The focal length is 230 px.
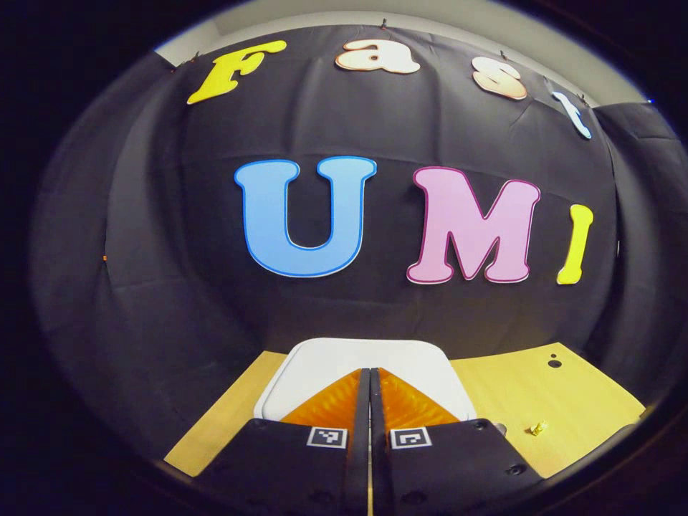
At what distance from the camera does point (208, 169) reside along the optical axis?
0.493 metres

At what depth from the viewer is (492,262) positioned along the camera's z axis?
49.8cm

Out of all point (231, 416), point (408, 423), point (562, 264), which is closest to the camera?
point (408, 423)

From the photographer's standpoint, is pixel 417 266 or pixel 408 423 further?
pixel 417 266

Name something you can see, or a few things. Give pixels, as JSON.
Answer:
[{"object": "white desktop bin", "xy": [335, 358]}, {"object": "wooden table", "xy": [543, 393]}, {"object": "paper", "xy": [538, 428]}]

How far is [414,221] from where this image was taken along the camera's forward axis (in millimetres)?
496

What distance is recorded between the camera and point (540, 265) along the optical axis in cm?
47.8

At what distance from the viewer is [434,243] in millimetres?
502

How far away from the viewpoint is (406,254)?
1.706 feet

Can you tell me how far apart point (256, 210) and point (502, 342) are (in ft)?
2.768

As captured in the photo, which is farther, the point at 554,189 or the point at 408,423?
the point at 554,189

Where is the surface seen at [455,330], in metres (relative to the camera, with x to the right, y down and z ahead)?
(0.315, 0.235, 0.569)

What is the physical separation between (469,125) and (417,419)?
0.631 meters

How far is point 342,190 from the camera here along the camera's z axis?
486 millimetres

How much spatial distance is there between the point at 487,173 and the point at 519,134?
0.633ft

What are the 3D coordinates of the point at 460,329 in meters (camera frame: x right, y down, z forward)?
(0.330, 0.234, 0.567)

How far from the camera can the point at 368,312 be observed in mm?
579
